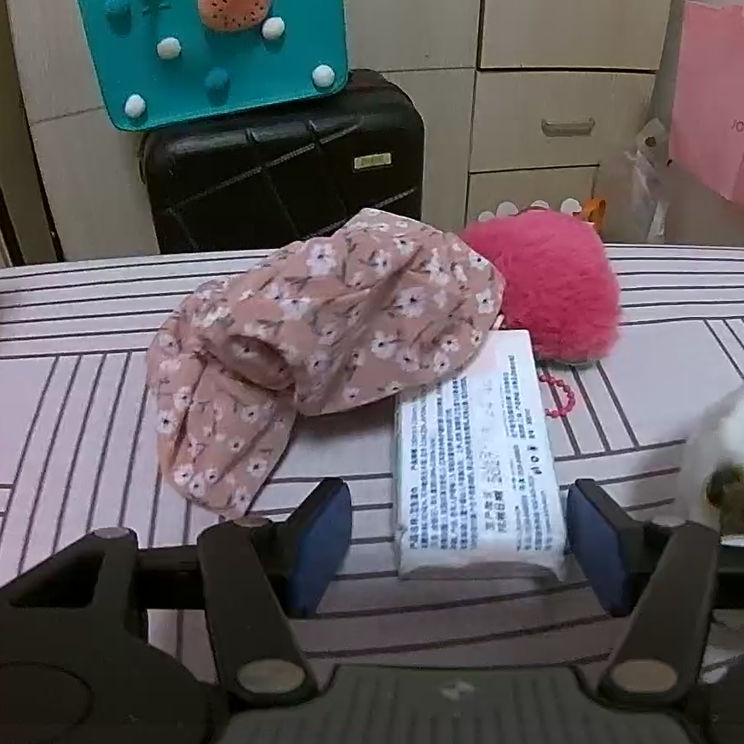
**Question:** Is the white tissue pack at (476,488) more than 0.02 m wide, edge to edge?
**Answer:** Yes

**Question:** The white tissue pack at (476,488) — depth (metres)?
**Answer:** ~0.153 m

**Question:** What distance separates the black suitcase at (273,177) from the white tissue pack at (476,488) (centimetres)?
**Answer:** ~64.3 cm

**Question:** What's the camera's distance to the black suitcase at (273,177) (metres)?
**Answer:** ~0.713 m

